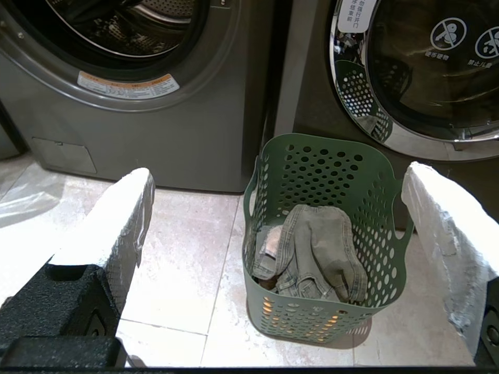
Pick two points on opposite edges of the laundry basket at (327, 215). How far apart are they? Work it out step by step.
Actual size ≈ 45.2 cm
Endpoints: (309, 341), (339, 140)
Size in pixels = √((339 - 309)² + (341 - 140)²) = 203 px
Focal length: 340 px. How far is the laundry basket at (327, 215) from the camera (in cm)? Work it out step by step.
Distance = focal length × actual size / size in pixels = 340 × 45.2 / 203 = 75.7 cm
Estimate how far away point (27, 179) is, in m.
1.036
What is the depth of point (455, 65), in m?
0.614
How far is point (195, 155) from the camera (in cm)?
91.6
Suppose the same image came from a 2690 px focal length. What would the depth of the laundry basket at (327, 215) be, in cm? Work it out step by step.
Distance = focal length × actual size / size in pixels = 2690 × 45.2 / 203 = 599.0 cm
